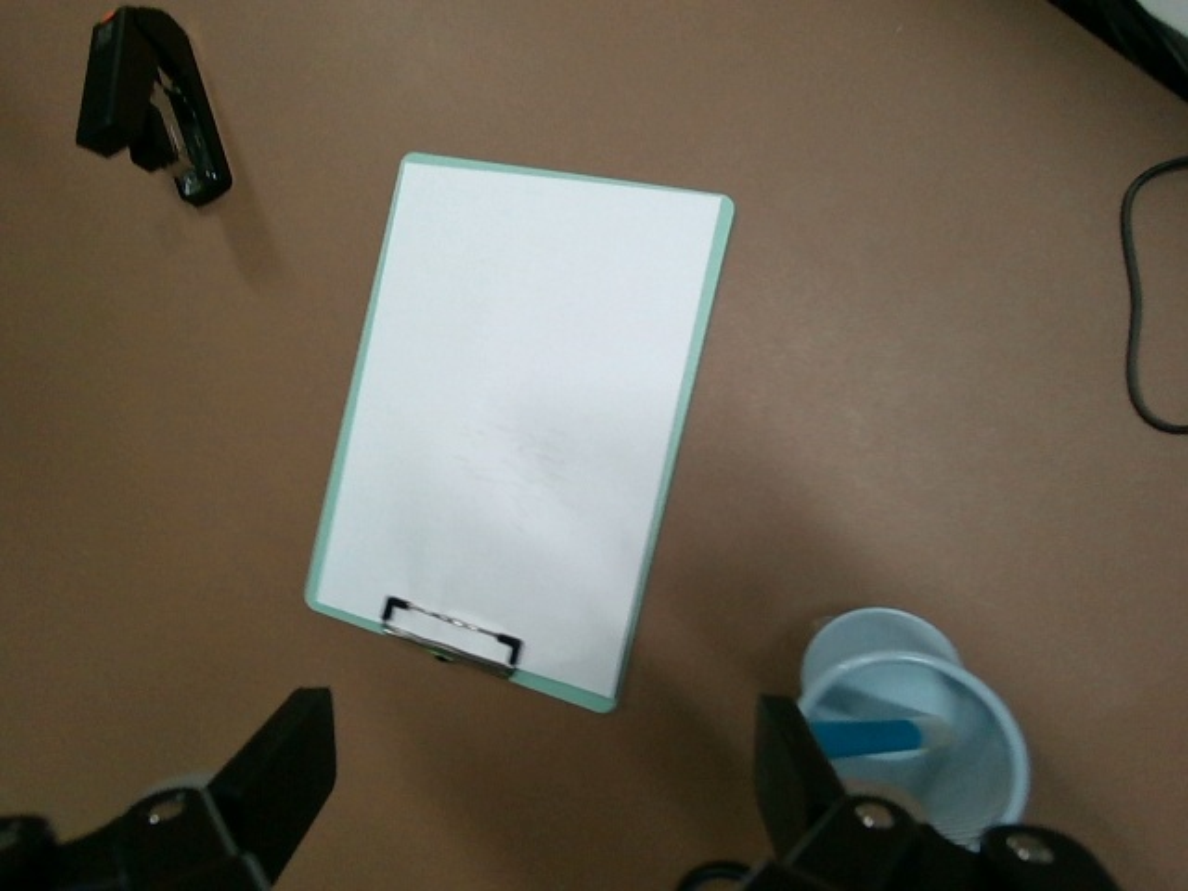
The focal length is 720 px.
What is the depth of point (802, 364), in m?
0.397
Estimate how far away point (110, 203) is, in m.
0.543
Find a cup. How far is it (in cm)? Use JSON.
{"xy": [975, 787], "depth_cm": 30.4}
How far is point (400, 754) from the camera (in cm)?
46.0
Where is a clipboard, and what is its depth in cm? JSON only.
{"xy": [542, 297], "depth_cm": 43.9}
